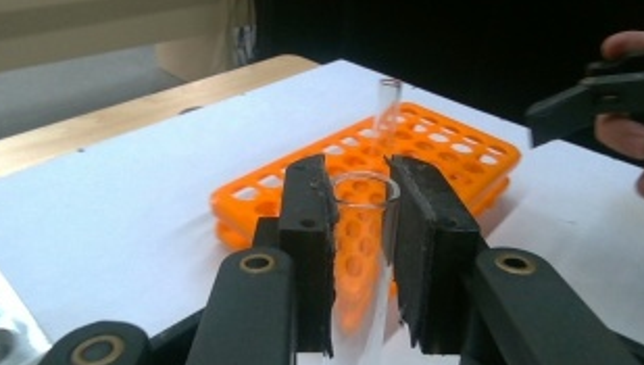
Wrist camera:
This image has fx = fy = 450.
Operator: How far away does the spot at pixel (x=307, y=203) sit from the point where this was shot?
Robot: 3.5 inches.
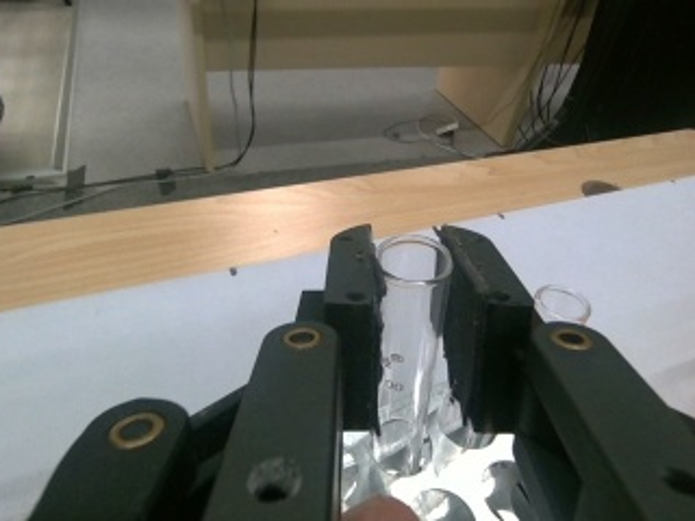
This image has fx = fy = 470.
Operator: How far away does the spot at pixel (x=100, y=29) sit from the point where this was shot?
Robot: 97.1 inches.
